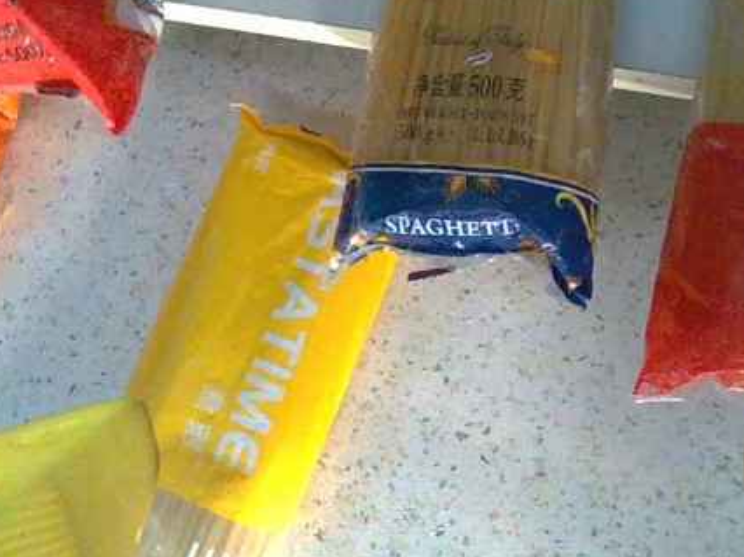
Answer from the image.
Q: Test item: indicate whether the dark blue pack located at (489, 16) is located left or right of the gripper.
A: Right
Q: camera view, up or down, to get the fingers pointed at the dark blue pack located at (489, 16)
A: Up
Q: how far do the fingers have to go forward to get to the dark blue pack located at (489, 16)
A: 13.9 centimetres
